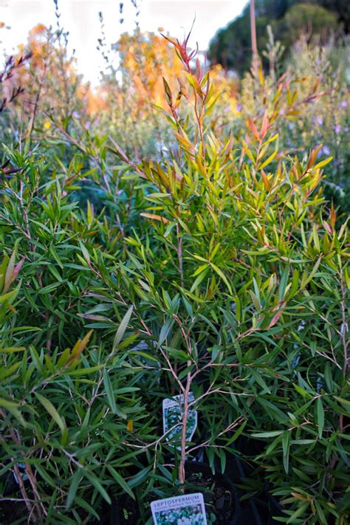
Operator: How far is the white plastic plant tag seen at <177, 418> away from pixel <66, 365>? Tell me briefly.
Robot: About 1.3 feet.
Operator: At what distance from the camera does the white plastic plant tag seen at <177, 418> appear? Tell me briefly.
Robot: Approximately 4.3 feet.
Operator: I need the actual distance from pixel <257, 205> to pixel <171, 413>, not the on-screen one. Tell me briefly.
Robot: Around 1.4 feet, point to point.
Operator: Is it the case that pixel <66, 365> lies farther from the camera than pixel <171, 413>?
Robot: No.
